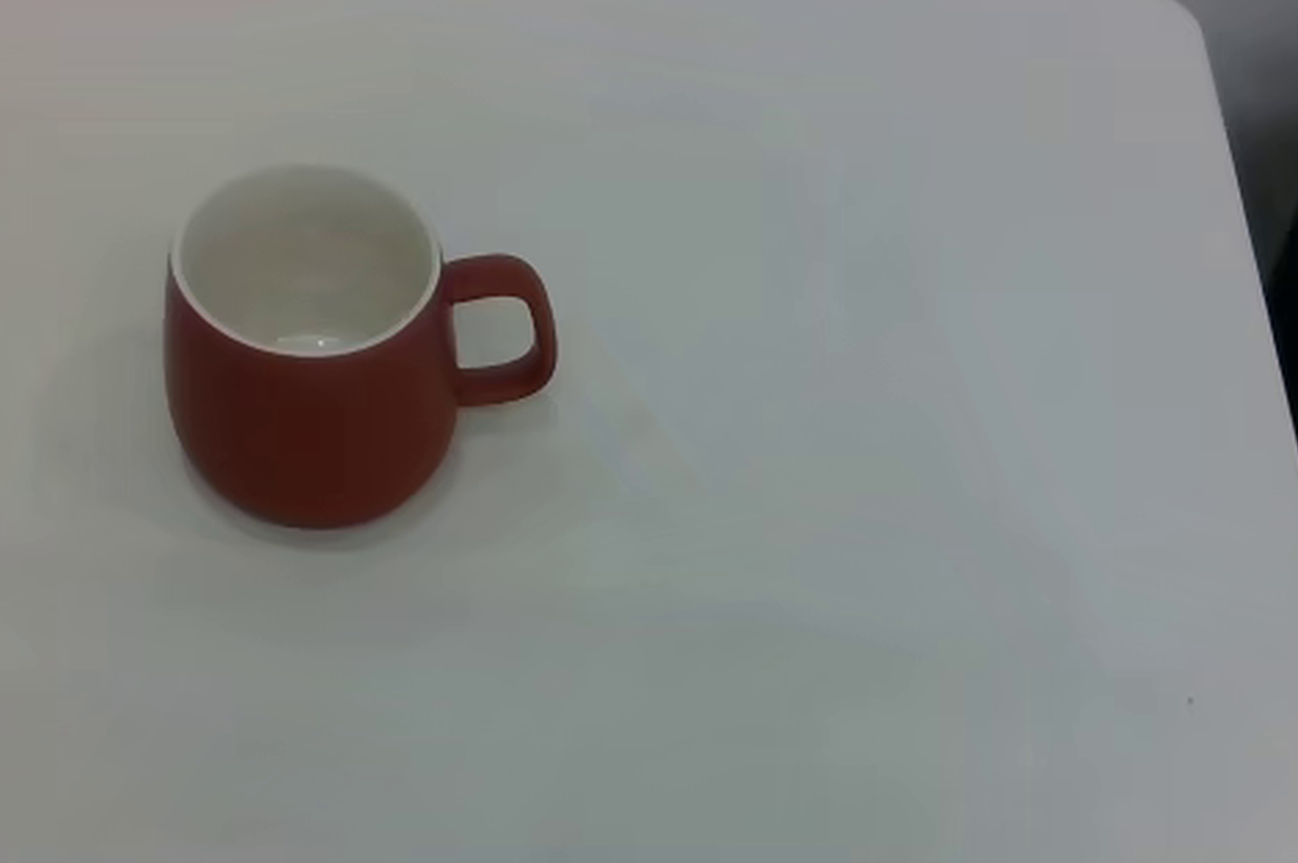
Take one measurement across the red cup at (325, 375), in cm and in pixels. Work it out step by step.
Real size ≈ 11.1 cm
Edge pixels: (250, 512), (416, 211)
Apparent size = √((416 - 250)² + (512 - 211)²) = 344 px
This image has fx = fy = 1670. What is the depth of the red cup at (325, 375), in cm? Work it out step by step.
Depth = focal length × real size / apparent size = 1670 × 11.1 / 344 = 53.9 cm
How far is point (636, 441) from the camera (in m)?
0.574
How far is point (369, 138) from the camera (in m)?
0.634
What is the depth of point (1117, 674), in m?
0.543
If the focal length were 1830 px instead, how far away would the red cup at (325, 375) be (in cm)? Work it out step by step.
Depth = focal length × real size / apparent size = 1830 × 11.1 / 344 = 59.0 cm
